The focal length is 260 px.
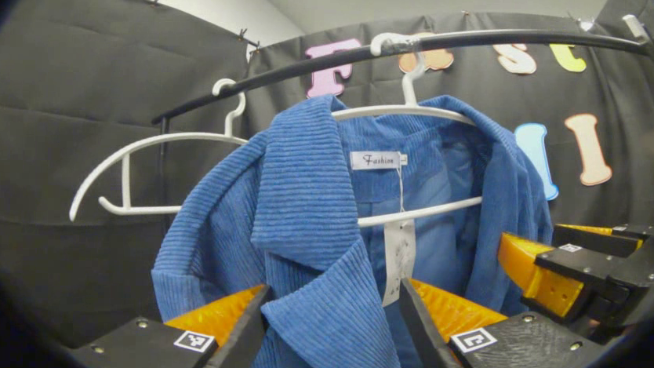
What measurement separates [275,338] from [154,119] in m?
0.520

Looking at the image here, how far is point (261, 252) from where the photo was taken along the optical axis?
16.2cm

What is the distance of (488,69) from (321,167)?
98.4 cm

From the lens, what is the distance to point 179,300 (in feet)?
0.449

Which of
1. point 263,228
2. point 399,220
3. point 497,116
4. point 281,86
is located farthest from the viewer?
point 281,86

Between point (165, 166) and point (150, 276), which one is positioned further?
point (150, 276)

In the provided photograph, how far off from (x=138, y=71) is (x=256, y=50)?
721 millimetres

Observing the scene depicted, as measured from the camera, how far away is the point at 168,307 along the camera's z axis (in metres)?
0.138

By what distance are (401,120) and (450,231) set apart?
5.51 inches

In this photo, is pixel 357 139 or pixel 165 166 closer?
pixel 357 139

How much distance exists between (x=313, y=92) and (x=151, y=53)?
0.779 meters

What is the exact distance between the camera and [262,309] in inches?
4.88

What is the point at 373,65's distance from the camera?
949mm

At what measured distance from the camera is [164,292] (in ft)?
0.458

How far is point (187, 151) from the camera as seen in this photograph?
3.039 ft

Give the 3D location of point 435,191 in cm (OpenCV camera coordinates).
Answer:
(10.8, 1.0, 23.4)

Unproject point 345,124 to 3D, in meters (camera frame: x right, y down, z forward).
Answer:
(0.015, -0.057, 0.204)

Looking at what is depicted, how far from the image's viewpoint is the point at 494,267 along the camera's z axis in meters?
0.196

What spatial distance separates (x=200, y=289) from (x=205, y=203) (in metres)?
0.073

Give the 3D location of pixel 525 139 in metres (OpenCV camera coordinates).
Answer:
(0.667, -0.147, 0.633)

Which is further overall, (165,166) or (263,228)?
(165,166)

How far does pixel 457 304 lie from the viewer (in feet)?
0.351

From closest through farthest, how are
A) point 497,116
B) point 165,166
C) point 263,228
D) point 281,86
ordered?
point 263,228 < point 165,166 < point 497,116 < point 281,86
